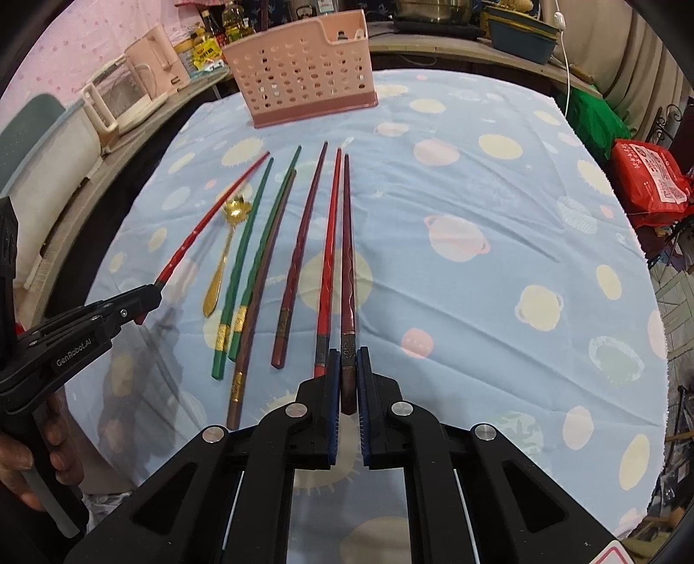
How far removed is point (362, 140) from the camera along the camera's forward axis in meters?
0.26

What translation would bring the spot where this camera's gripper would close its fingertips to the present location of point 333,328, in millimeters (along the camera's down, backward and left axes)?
(-13, -42, 11)

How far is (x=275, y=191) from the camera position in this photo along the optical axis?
0.24 metres

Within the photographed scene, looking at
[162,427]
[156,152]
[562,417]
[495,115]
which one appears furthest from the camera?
[156,152]

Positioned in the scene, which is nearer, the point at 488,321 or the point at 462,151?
the point at 488,321

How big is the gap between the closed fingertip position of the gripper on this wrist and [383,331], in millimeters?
43

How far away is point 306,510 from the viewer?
0.12m

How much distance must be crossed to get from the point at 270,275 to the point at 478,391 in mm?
165

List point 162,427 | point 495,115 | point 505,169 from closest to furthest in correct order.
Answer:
point 162,427 → point 505,169 → point 495,115

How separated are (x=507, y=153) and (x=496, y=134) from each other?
42 millimetres

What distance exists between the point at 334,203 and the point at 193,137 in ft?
1.28

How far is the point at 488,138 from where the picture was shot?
239mm

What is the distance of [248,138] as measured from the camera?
31.9 centimetres

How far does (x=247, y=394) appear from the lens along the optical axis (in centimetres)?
15.9

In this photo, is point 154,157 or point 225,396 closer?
point 225,396

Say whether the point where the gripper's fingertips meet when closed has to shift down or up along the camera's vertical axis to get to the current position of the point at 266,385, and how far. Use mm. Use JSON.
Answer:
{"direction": "down", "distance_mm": 24}

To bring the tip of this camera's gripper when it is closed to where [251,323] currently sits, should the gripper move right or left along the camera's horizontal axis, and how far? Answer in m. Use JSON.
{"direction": "left", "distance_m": 0.069}

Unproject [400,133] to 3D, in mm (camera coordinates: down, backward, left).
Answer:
(-176, -259, -58)

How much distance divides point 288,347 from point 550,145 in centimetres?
36.9

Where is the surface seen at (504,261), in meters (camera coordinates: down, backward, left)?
(-0.022, -0.171, -0.113)

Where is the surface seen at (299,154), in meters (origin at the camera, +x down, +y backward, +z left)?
(-0.153, -0.269, 0.055)

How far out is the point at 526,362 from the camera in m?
0.14

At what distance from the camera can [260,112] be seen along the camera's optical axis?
0.31 metres

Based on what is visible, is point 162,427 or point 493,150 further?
point 493,150

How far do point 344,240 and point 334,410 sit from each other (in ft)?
0.46

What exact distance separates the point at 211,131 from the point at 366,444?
512mm

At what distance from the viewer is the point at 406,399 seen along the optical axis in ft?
0.47
